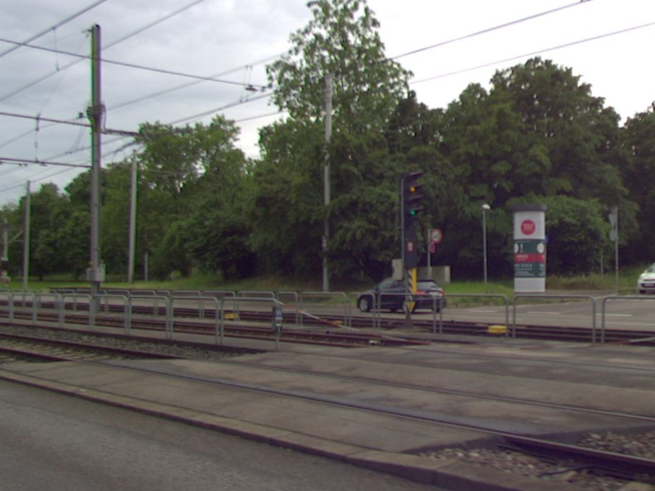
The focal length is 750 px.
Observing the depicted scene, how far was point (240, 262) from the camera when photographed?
166 feet

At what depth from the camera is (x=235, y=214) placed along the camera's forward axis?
50.2 meters

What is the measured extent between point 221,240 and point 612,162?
2685 centimetres

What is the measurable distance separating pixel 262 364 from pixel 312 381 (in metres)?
2.20

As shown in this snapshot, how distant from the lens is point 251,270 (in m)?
51.4

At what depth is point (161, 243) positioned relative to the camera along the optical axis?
73.3 meters

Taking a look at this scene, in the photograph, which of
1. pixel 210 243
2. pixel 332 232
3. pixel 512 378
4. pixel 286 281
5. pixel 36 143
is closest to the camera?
pixel 512 378

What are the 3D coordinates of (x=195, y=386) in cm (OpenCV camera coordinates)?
(-171, 185, 1050)

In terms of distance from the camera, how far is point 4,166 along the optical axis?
3054 cm

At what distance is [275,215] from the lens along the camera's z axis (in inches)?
1666

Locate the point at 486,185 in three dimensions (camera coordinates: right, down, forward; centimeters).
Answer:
(1020, -379, 4752)

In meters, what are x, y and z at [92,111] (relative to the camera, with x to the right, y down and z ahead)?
(-9.21, -5.20, 32.80)

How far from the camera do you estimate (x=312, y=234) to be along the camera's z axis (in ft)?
133

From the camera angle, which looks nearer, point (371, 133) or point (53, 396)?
point (53, 396)

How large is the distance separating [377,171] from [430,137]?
24.5 feet

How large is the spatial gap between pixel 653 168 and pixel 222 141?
41.2 metres

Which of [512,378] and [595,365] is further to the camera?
[595,365]

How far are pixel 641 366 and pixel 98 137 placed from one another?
2687 centimetres

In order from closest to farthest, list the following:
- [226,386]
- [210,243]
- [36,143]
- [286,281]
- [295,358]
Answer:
1. [226,386]
2. [295,358]
3. [36,143]
4. [286,281]
5. [210,243]

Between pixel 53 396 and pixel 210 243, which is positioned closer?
pixel 53 396

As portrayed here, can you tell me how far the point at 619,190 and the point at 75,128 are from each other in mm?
30063

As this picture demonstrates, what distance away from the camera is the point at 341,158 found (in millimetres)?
40086

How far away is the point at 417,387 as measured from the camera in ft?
31.3
